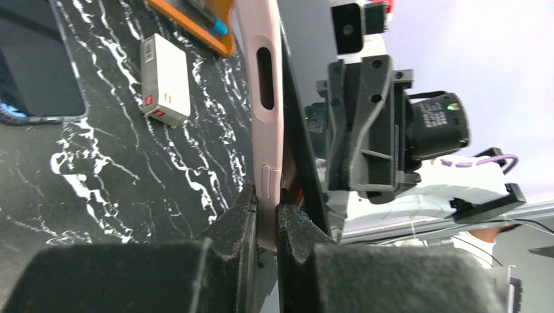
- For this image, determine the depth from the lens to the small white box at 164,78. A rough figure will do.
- roughly 0.37 m
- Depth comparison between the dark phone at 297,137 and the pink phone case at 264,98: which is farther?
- the dark phone
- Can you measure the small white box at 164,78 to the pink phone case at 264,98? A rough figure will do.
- roughly 0.32 m
